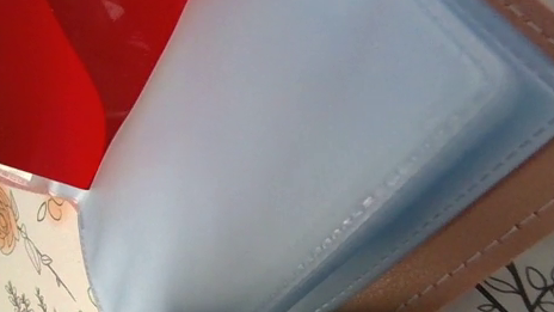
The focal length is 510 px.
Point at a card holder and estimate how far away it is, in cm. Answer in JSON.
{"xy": [351, 97], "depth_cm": 7.0}
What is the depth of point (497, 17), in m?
0.06
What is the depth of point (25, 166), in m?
0.11
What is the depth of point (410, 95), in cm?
6.5
